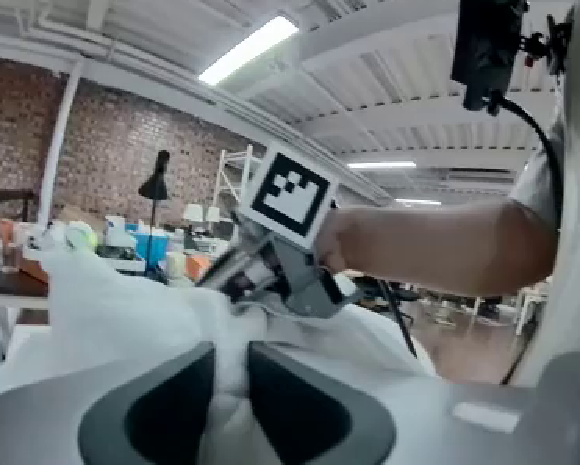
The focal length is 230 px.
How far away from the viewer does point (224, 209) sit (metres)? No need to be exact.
3.4 m

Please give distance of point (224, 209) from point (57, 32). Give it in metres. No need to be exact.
3.0 m

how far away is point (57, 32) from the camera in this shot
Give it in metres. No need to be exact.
1.1 m

